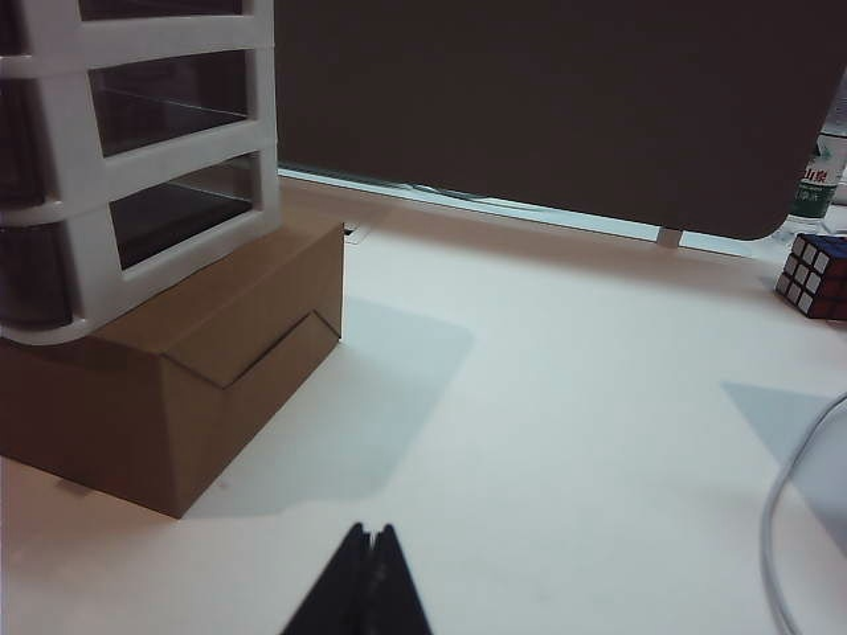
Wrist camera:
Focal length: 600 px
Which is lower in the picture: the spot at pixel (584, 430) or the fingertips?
The fingertips
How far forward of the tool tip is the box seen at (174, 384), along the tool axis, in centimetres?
13.3 centimeters
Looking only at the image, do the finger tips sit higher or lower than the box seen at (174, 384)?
Lower
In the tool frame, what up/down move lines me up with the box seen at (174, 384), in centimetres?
Down 7.2 centimeters
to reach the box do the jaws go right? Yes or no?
No
